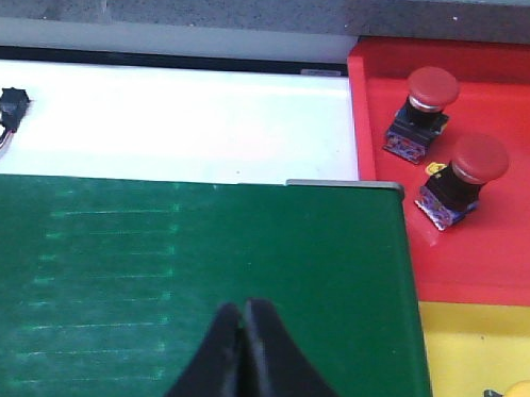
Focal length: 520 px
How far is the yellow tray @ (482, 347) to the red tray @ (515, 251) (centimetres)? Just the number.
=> 8.4
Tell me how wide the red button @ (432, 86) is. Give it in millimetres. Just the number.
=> 36
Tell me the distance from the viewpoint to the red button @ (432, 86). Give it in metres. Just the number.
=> 0.385
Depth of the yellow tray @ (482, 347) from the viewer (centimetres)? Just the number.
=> 36.1
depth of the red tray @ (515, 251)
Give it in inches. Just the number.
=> 15.7
